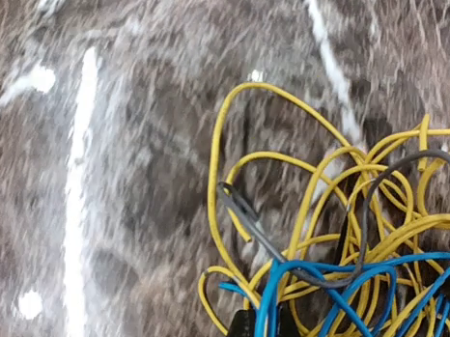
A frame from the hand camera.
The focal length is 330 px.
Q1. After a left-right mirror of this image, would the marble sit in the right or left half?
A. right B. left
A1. A.

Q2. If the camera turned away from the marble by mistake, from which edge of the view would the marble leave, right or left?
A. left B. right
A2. A.

